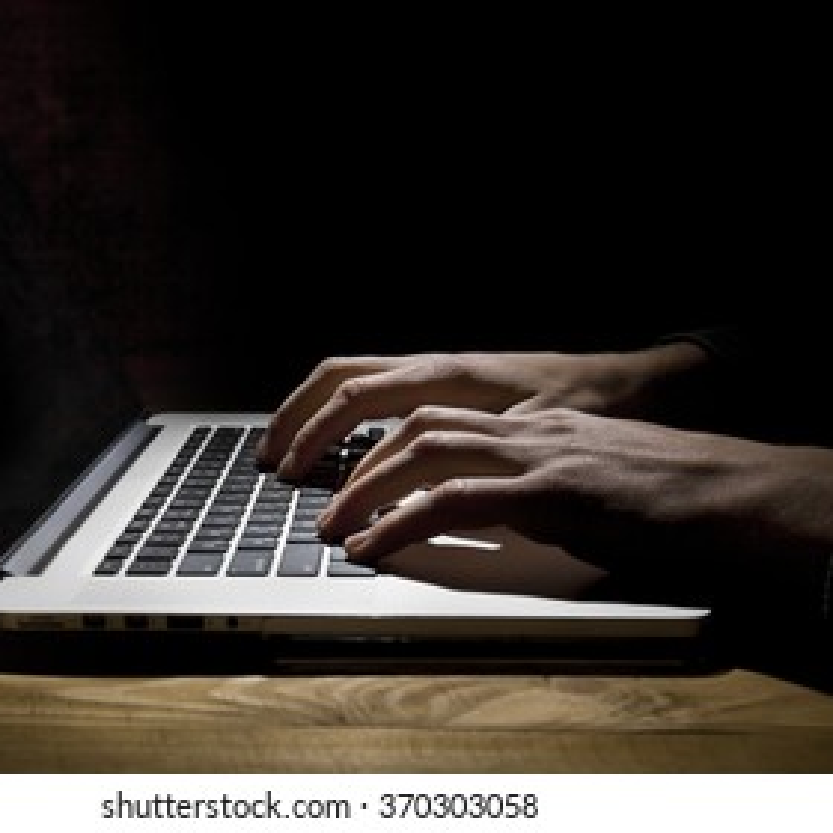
The estimated depth of the spot at (355, 676) from the camera is 49cm.
Between the spot at (629, 641) and the laptop keyboard at (227, 519), the one that lies farther from the camera is the laptop keyboard at (227, 519).
Judging by eye, the spot at (766, 650) is 51cm from the camera.
Measured point to point, the spot at (644, 581) and the laptop keyboard at (227, 519) are 16cm apart.
Along the camera's viewing axis, the spot at (644, 581) is 51cm out.
Measured point to point, the spot at (355, 676) and the spot at (766, 650) are 12cm apart.
